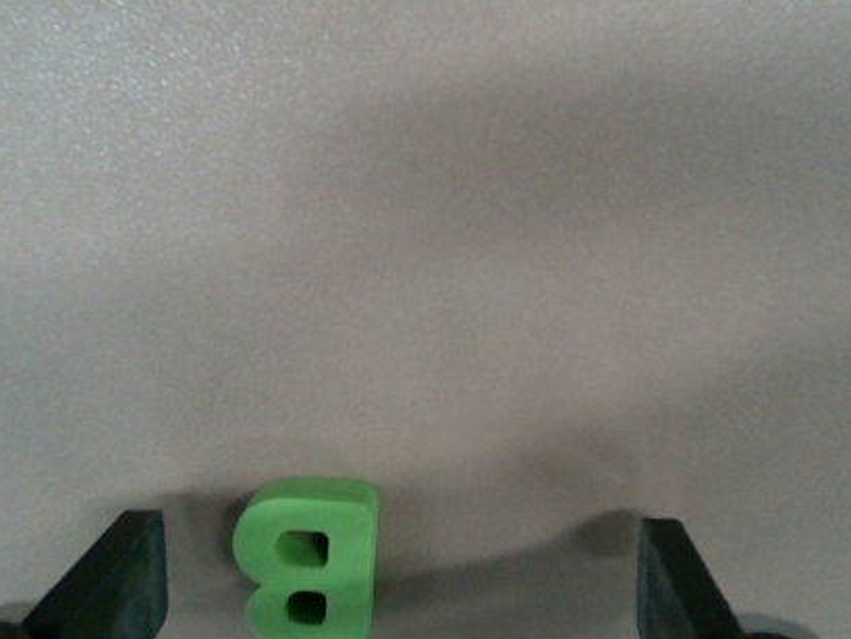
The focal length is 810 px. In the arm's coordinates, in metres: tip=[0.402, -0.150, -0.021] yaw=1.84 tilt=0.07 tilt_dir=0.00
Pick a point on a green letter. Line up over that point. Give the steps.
Green letter: at (306, 534)
Going straight down, the gripper lands at: (402, 555)
Error right in the image ≈ -0.016 m
Error up in the image ≈ 0.013 m
Image right, in the arm's axes = (cos(yaw), sin(yaw)) = (cos(1.84), sin(1.84)) = (-0.266, 0.964)
Image up, in the arm's axes = (-sin(yaw), cos(yaw)) = (-0.964, -0.266)
Move = error right * image right + error up * image up = -0.016 * (-0.266, 0.964) + 0.013 * (-0.964, -0.266) = (-0.008, -0.019) m
Goal = tip + move = (0.402, -0.150) + (-0.008, -0.019) = (0.394, -0.169) m
Length of the move = sqrt((-0.008)^2 + (-0.019)^2) = 0.021 m
Lined up to begin with (within 0.02 m)? 0.021 >= 0.02, so no
